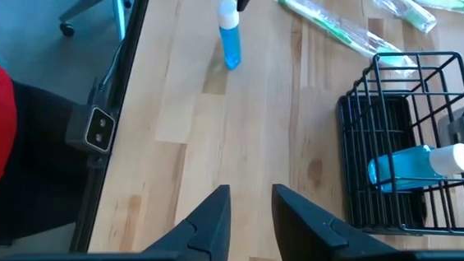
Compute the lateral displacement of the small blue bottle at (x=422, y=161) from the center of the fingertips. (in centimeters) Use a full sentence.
The lateral move that lines the hand up with the small blue bottle at (x=422, y=161) is 15.8 centimeters right.
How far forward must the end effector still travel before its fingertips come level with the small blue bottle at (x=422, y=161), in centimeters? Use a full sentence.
Moving straight along its axis, the tool tip reaches the level of the small blue bottle at (x=422, y=161) after 11.6 centimeters.
